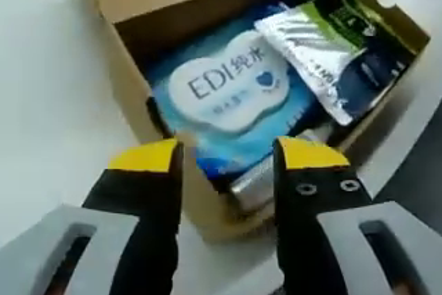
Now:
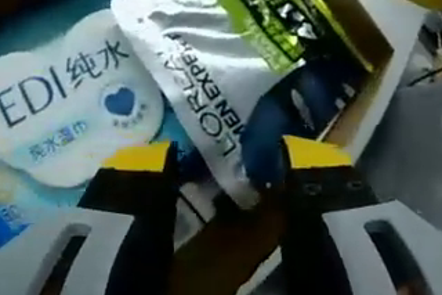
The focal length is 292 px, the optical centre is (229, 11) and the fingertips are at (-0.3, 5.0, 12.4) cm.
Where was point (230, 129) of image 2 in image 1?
[329, 84]
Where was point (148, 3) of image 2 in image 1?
[273, 23]
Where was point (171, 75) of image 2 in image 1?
[293, 59]
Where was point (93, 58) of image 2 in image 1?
[246, 57]
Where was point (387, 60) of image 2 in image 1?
[425, 45]
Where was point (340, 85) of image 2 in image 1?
[394, 62]
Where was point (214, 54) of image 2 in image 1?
[314, 47]
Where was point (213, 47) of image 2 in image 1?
[312, 44]
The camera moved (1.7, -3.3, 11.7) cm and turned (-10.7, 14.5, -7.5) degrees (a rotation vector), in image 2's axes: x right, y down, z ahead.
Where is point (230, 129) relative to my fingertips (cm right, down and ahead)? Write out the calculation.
Same point in image 1: (329, 84)
Lens distortion: small
Without the rotation = (329, 84) rotated by (10.7, -14.5, 7.5) degrees = (244, 33)
Shift in y = 33 − 129 = -96 px
Pixels from centre = 33 − 11 = 22 px
Depth = (focal length × move down − pixels from centre × move ahead) / shift = (292 × (-3.3) − 22 × 11.7) / (-96) = (-963.6 − 257.4) / (-96) = -1221 / (-96) = 12.7 cm
Right of the camera ≈ 0.1 cm
Down from the camera ≈ 5.4 cm
From the fingertips = (right, down, depth) − fingertips = (0.1, 5.4, 12.7) − (-0.3, 5.0, 12.4) = (0.4, 0.4, 0.3) cm
Is that point where the fingertips would close? yes
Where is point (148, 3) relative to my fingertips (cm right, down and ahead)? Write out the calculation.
Same point in image 1: (273, 23)
Lens distortion: too large to triangulate
Estimated depth ≈ 14.7 cm
Right of the camera = (x − centre x) × depth / focal length = (148 − 229) × 14.7 / 292 = -4.1 cm
Down from the camera = (y − centre y) × depth / focal length = (3 − 11) × 14.7 / 292 = -0.4 cm
From the fingertips = (right, down, depth) − fingertips = (-4.1, -0.4, 14.7) − (-0.3, 5.0, 12.4) = (-3.8, -5.4, 2.3) cm
Is that point where the fingertips would close? no
